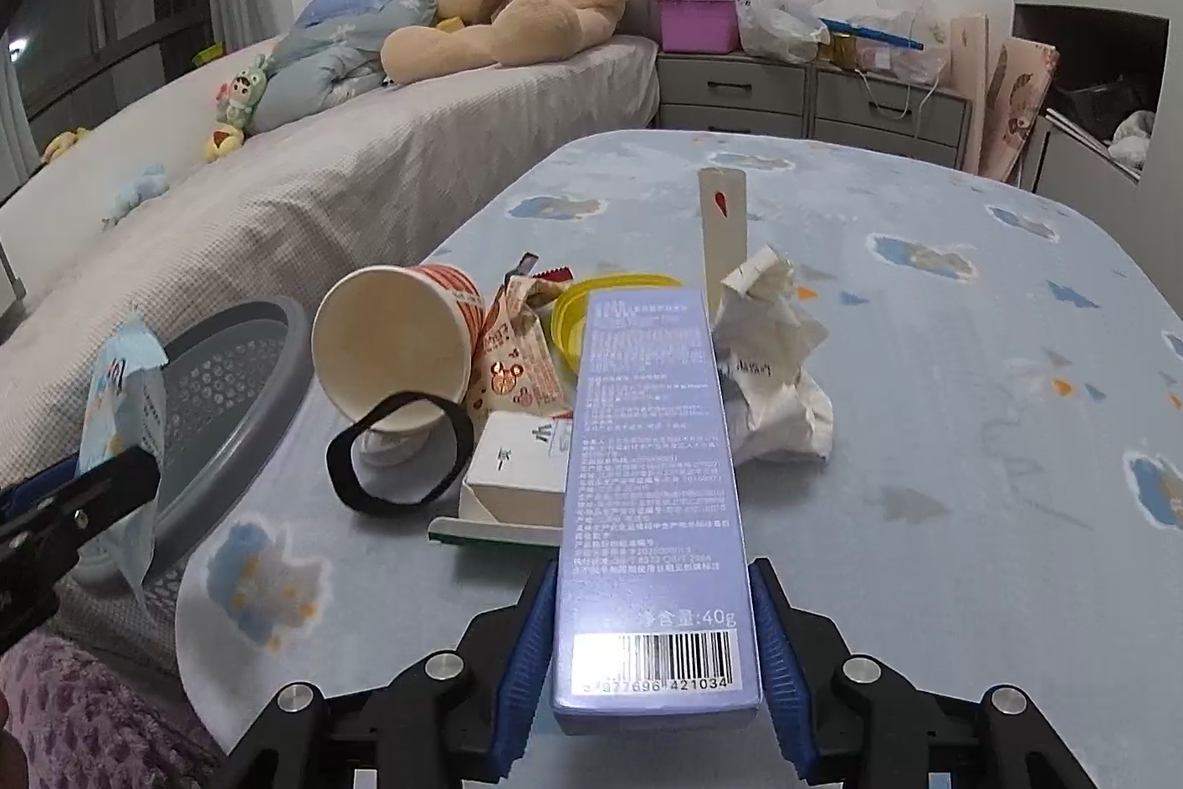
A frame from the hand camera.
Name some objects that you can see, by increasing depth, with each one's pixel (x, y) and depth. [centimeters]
crumpled white paper: [775, 410], 17.4 cm
small white box: [516, 473], 17.5 cm
paper cup: [380, 332], 18.4 cm
black ring: [345, 482], 18.5 cm
snack wrapper: [513, 369], 22.5 cm
yellow round lid: [567, 320], 25.9 cm

